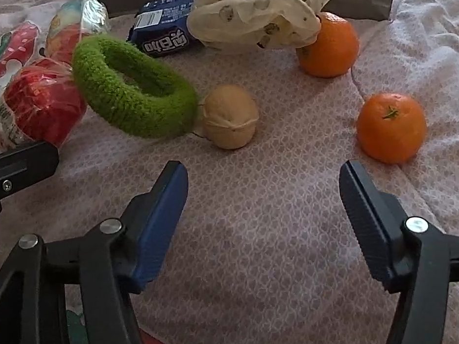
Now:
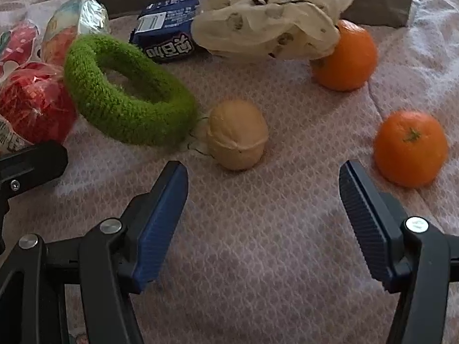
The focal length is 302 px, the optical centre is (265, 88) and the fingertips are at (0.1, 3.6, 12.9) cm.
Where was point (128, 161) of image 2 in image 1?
[130, 146]
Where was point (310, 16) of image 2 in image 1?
[294, 7]
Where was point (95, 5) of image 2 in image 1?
[95, 3]
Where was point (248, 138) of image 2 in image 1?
[240, 118]
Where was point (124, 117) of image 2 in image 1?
[126, 109]
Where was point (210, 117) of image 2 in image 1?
[205, 102]
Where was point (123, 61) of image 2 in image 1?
[121, 59]
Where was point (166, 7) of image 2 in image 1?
[162, 5]
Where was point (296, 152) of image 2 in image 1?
[285, 133]
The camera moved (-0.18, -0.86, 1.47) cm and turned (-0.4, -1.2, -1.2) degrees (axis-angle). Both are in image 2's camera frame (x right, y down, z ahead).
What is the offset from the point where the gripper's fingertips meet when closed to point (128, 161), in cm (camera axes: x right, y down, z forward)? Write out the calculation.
Match in image 1: (130, 146)
Lens distortion: too large to triangulate
Depth ≈ 14.1 cm
Right of the camera ≈ -7.1 cm
Down from the camera ≈ 3.8 cm
From the fingertips = (right, down, depth) - fingertips = (-7.1, 3.8, 14.1) - (0.1, 3.6, 12.9) = (-7.2, 0.2, 1.2) cm
Between the fingers? no
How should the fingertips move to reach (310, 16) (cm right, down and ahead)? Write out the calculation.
Match in image 1: (294, 7)
Lens distortion: small
Corrected for the turn = (294, 7) rotated by (0.4, 1.2, 1.2) degrees = (302, 5)
Disparity in y = 5 - 16 = -11 px
Pixels from centre = 5 - 88 = -83 px
Depth = (focal length · move down - pixels from centre · move ahead) / disparity = (302 · (-0.86) - (-83) · 1.47) / (-11) = (-259.72 - (-122.01)) / (-11) = -137.71 / (-11) = 12.5 cm
Right of the camera = (x - centre x) · depth / focal length = (310 - 265) · 12.5 / 302 = 1.9 cm
Down from the camera = (y - centre y) · depth / focal length = (16 - 88) · 12.5 / 302 = -3.0 cm
From the fingertips = (right, down, depth) - fingertips = (1.9, -3.0, 12.5) - (0.1, 3.6, 12.9) = (1.8, -6.6, -0.4) cm
Between the fingers? no
